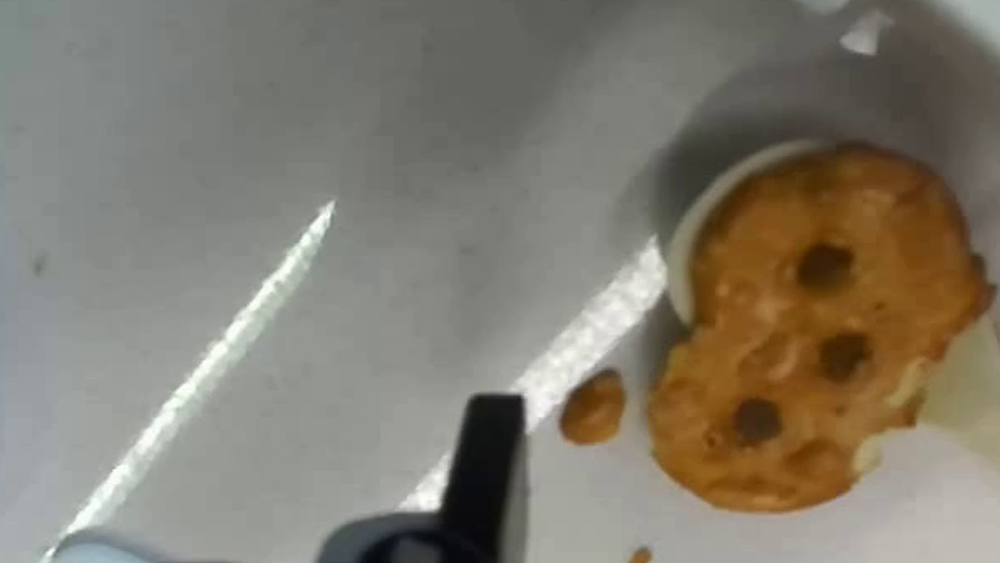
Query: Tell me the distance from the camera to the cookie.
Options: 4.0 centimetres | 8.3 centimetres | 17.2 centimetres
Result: 17.2 centimetres
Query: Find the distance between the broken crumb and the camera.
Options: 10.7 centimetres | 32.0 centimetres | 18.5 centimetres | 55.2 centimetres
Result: 18.5 centimetres
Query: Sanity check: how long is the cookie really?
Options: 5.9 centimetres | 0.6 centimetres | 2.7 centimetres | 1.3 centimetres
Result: 5.9 centimetres
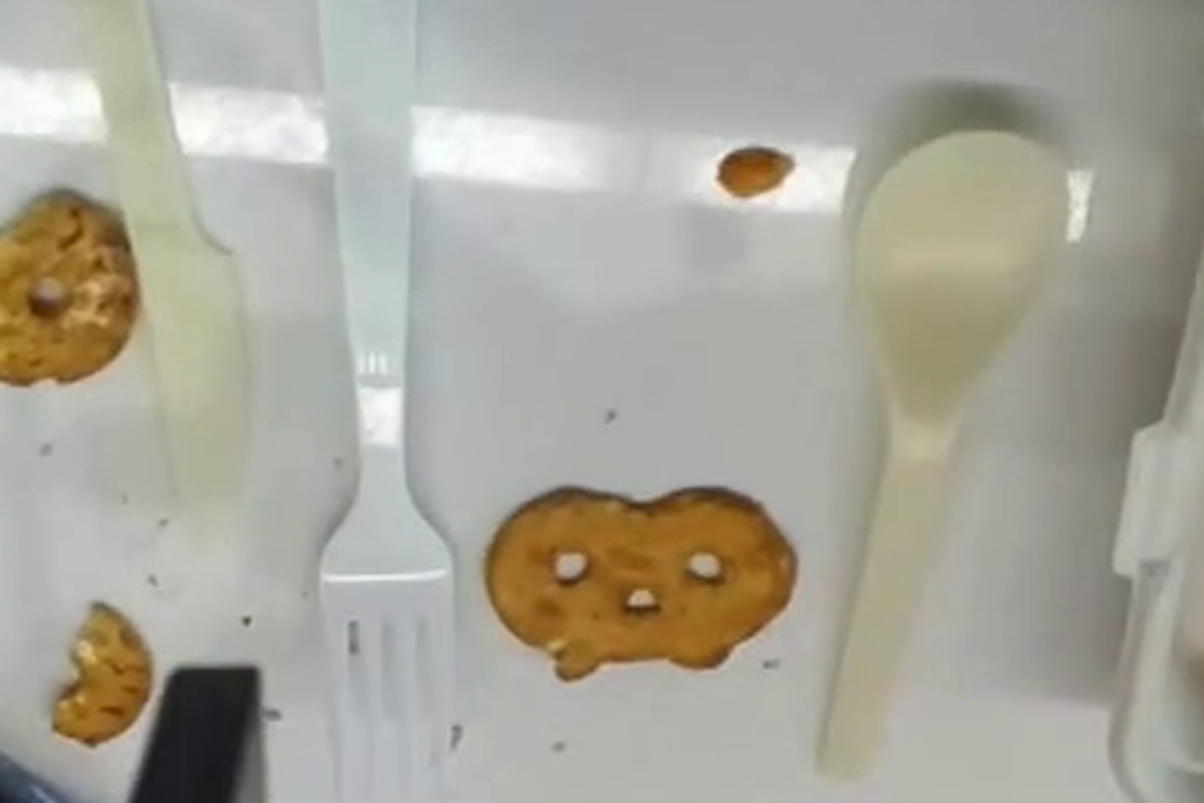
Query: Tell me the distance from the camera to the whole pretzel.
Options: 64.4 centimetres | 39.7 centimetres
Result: 39.7 centimetres
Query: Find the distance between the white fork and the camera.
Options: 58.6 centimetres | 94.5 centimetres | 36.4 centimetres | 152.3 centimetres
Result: 36.4 centimetres
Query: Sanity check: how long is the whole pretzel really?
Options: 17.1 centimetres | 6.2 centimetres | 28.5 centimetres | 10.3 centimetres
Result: 6.2 centimetres
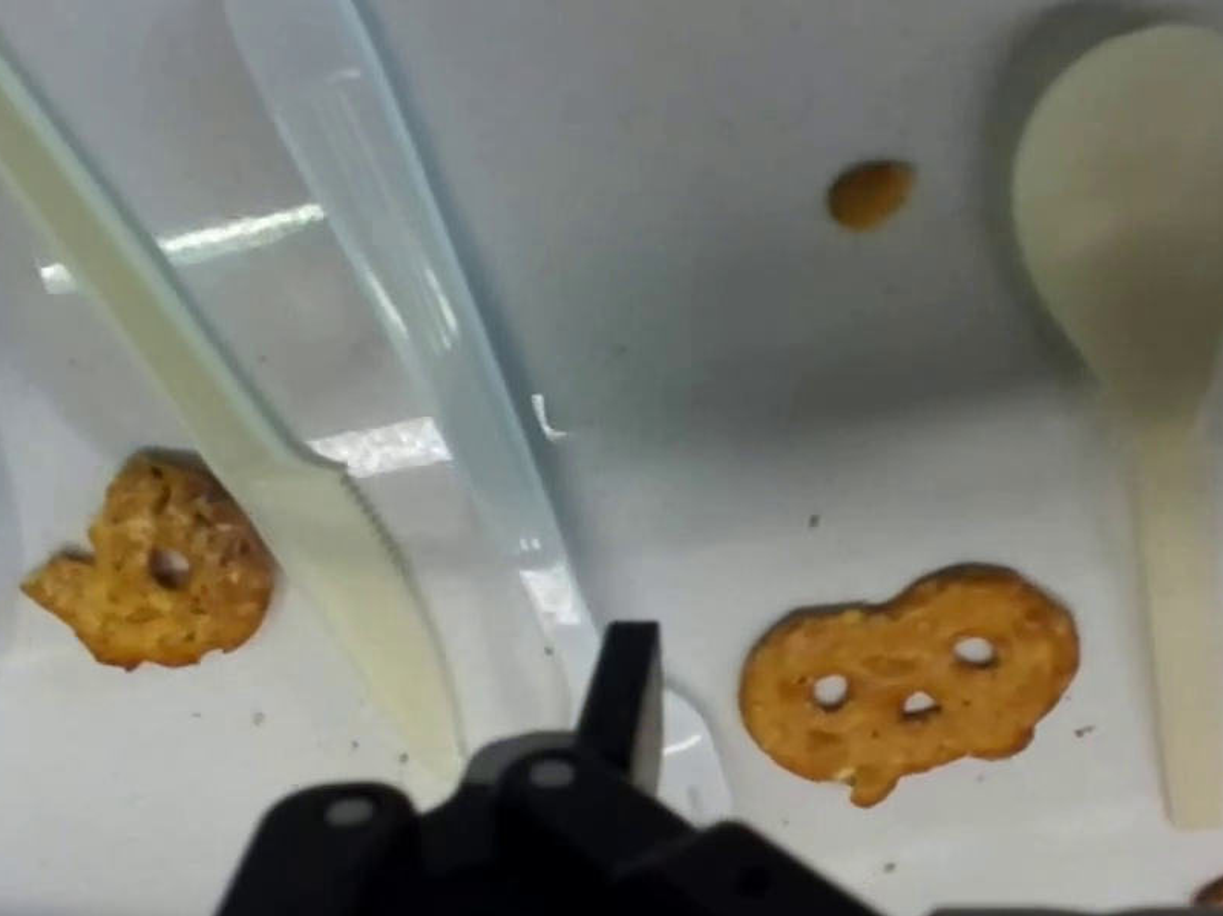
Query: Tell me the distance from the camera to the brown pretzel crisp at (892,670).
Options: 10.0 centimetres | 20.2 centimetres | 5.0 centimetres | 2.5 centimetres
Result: 20.2 centimetres
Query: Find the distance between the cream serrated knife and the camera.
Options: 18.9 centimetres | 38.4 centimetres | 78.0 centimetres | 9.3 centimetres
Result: 18.9 centimetres
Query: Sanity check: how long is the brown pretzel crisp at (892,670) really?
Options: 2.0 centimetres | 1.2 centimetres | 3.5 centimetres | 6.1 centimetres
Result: 6.1 centimetres
